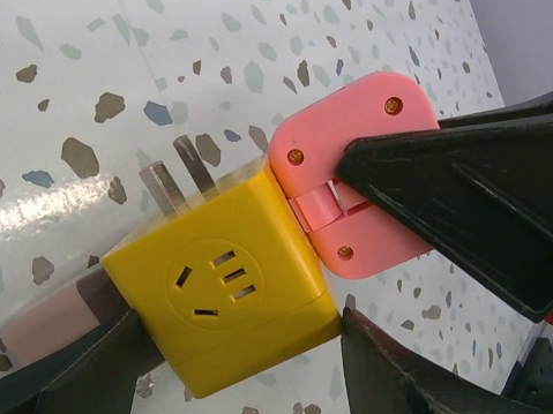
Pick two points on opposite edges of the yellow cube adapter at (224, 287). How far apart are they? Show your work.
Physical size ≈ 7.9 cm
Opposite edges: (157, 163), (267, 367)
Apparent size = √((267 − 157)² + (367 − 163)²) = 232 px
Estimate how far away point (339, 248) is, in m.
0.162
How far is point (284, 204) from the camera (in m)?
0.148
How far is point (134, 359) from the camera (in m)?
0.134
